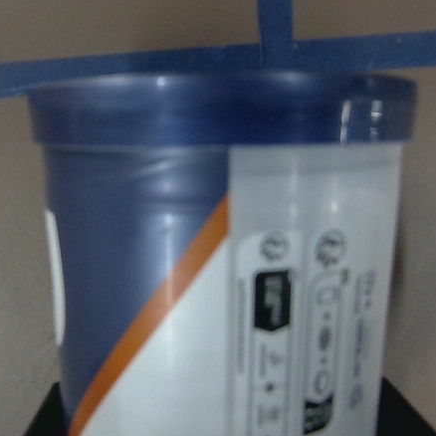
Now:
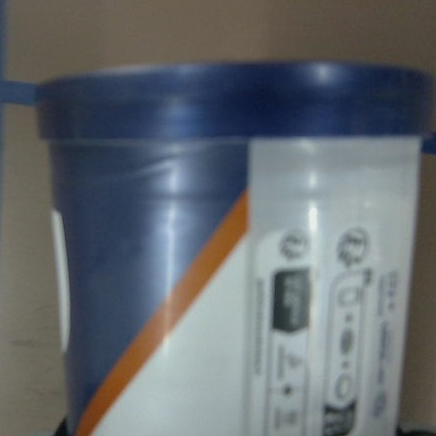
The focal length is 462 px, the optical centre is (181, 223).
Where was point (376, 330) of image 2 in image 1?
moved
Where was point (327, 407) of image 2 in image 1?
moved
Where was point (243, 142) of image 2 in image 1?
moved
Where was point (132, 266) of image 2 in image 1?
moved
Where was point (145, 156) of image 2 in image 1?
moved
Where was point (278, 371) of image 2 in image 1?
moved
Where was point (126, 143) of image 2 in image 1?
moved
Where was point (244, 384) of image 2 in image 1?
moved
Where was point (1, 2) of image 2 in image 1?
out of view
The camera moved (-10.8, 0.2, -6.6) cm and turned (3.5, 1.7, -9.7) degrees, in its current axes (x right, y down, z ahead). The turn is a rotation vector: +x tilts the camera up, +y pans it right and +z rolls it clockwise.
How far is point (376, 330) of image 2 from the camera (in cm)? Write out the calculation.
Match in image 1: it moved, so can't triangulate
Estimated depth ≈ 11.1 cm
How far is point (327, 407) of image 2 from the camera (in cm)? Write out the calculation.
Match in image 1: it moved, so can't triangulate
Estimated depth ≈ 10.4 cm
